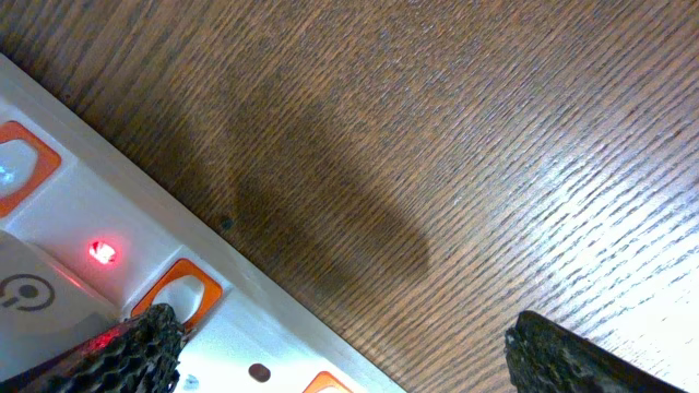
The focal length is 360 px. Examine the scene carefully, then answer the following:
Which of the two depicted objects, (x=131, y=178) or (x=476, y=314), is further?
(x=476, y=314)

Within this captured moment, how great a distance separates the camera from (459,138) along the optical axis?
0.361 ft

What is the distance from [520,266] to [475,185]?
1.35 inches

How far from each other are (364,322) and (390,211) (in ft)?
0.140

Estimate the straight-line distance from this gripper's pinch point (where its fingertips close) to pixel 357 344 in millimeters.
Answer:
40

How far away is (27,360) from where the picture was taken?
0.218 ft

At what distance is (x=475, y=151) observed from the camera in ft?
0.365

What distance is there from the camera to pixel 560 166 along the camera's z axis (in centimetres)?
11.2

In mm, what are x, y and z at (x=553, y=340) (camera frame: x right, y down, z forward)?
(45, 32, 77)

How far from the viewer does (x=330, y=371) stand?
10.9 centimetres

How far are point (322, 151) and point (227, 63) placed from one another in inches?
1.50

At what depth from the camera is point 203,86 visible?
0.106m

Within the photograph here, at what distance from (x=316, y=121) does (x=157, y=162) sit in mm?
52

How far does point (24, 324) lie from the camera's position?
69mm

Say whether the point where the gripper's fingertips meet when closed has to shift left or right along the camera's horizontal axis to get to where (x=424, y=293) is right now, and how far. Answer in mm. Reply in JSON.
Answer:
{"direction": "right", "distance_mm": 28}

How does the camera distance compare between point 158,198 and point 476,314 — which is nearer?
point 158,198

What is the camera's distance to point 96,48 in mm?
104

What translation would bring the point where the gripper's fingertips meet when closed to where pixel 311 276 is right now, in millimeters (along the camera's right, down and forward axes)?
(-12, -7, 28)

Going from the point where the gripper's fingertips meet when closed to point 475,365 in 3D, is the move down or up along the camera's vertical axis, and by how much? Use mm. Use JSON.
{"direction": "down", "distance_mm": 29}

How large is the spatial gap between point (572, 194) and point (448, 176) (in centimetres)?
4.2

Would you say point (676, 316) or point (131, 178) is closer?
point (131, 178)

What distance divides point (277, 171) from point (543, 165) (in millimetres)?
85

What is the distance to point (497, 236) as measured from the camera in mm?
119

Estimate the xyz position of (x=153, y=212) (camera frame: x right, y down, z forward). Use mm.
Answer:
(-54, 5, 99)

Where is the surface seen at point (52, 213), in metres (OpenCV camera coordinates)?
(-0.076, 0.005, 0.091)
